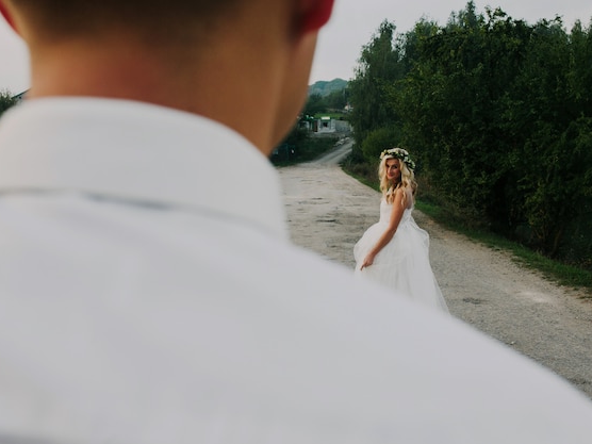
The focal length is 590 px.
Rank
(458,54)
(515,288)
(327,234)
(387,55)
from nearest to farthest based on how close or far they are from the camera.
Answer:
(515,288) → (327,234) → (458,54) → (387,55)

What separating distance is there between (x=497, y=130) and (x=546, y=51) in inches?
84.2

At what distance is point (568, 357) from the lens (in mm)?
6367

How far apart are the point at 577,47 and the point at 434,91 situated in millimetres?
3660

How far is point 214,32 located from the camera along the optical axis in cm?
44

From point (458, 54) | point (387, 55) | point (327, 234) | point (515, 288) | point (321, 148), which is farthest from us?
point (321, 148)

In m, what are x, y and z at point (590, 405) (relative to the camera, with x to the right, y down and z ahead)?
(0.22, 0.14, 0.45)

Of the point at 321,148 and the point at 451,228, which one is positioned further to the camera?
the point at 321,148

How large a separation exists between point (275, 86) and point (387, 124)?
3997cm

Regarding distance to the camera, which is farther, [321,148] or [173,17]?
[321,148]

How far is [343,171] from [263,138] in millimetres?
36843

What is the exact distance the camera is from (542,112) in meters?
13.3

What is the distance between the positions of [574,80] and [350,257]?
6317mm

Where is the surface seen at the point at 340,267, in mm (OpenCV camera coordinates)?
(35, 36, 467)

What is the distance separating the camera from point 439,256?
11.7 meters

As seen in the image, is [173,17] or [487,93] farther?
[487,93]

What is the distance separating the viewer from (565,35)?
13.5 m

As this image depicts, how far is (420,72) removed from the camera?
644 inches

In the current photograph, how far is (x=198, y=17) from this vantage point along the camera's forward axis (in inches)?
17.1

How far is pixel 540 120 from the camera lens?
13.2 meters

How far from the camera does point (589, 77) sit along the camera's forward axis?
1262 cm

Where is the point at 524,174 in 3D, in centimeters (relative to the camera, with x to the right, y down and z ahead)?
(539, -113, 1406)

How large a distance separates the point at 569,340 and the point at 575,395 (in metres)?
7.21
